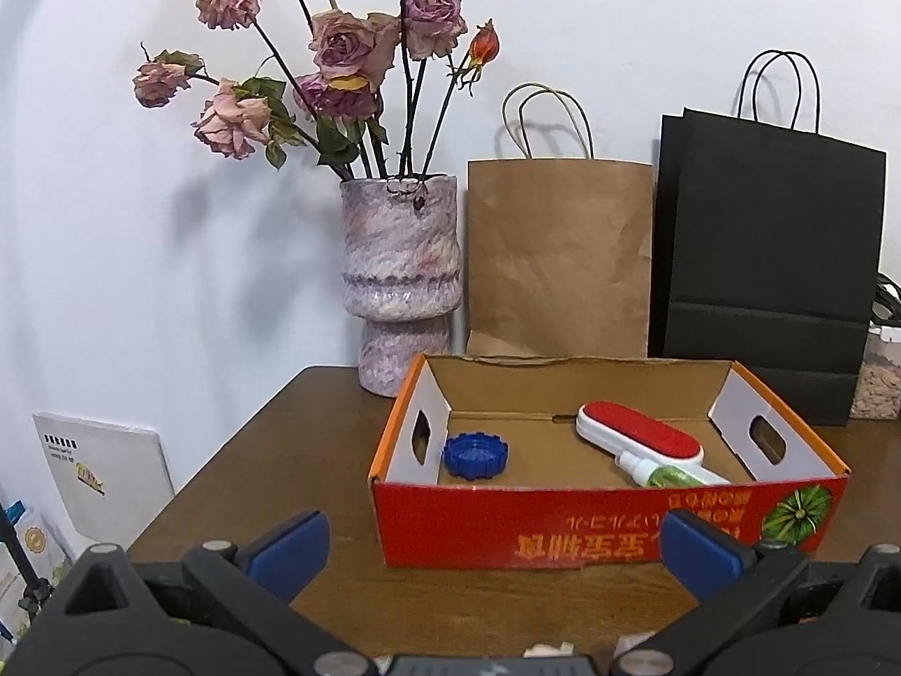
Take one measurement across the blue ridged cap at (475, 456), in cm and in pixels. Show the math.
Physical size ≈ 5.4 cm
Edges: (442, 456), (508, 456)
Size in pixels = 508 - 442 = 66 px
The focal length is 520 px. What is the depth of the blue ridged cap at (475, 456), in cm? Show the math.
Depth = focal length · physical size / size in pixels = 520 · 5.4 / 66 = 42.5 cm
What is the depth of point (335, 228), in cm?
61.8
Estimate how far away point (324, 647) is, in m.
0.063
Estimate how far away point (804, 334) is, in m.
0.495
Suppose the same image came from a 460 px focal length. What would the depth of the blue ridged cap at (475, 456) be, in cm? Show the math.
Depth = focal length · physical size / size in pixels = 460 · 5.4 / 66 = 37.6 cm
